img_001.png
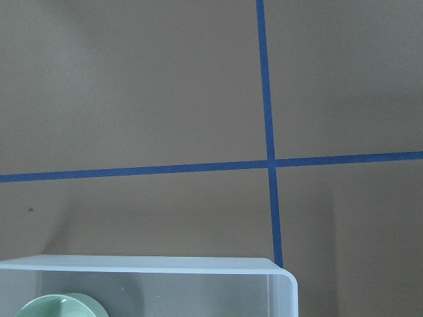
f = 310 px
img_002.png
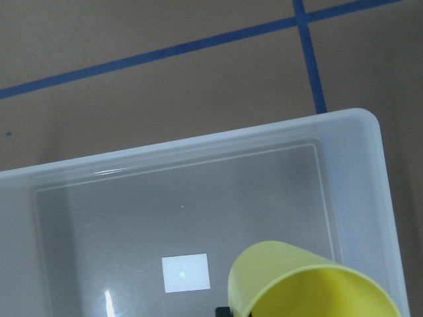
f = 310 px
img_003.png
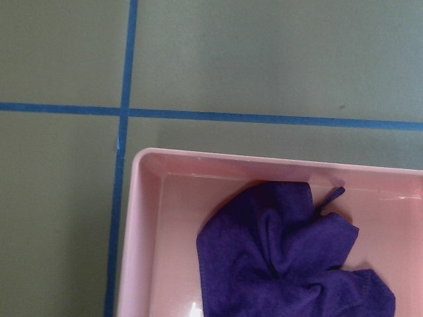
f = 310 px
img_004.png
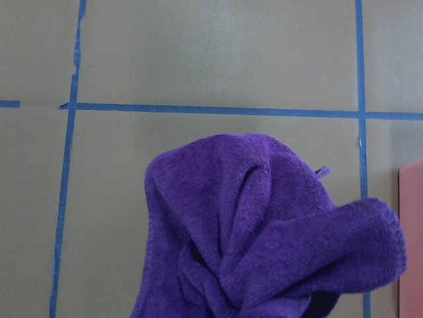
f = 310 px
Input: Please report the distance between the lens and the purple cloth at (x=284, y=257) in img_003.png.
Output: The estimated depth of the purple cloth at (x=284, y=257) in img_003.png from the camera is 12.4 in.
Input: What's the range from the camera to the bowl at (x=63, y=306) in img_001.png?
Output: The bowl at (x=63, y=306) in img_001.png is at a depth of 15.1 in.
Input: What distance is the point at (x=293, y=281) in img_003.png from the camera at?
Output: The distance between the lens and the point at (x=293, y=281) in img_003.png is 12.3 in.
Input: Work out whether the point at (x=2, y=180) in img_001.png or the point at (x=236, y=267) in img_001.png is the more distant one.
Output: Comparing the point at (x=236, y=267) in img_001.png and the point at (x=2, y=180) in img_001.png, the more distant object is the point at (x=2, y=180) in img_001.png.
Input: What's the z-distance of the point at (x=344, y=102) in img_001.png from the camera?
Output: The z-distance from the camera to the point at (x=344, y=102) in img_001.png is 15.4 in.
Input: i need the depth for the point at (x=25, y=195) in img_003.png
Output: The distance between the lens and the point at (x=25, y=195) in img_003.png is 13.6 in.
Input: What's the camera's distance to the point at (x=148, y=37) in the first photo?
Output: The point at (x=148, y=37) in the first photo sits 16.7 in from the camera.
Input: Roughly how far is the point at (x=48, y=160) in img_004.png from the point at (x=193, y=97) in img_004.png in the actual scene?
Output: As the crow flies, the point at (x=48, y=160) in img_004.png to the point at (x=193, y=97) in img_004.png is 8.4 in.
